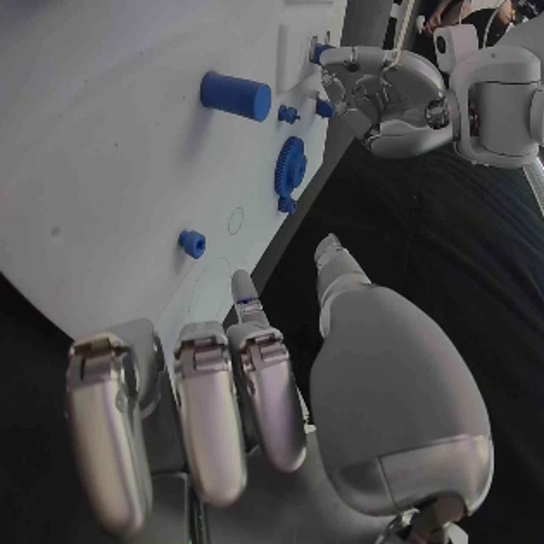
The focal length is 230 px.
distance from camera to the spot at pixel 177,137	4.5 inches
the spot at pixel 422,253 behind the spot at pixel 292,166 (depth)	20.4 inches
spatial distance the spot at pixel 133,249 to the spot at pixel 159,69	2.8 inches
nearer to lens (the spot at pixel 159,69 / the spot at pixel 133,249)	The spot at pixel 159,69
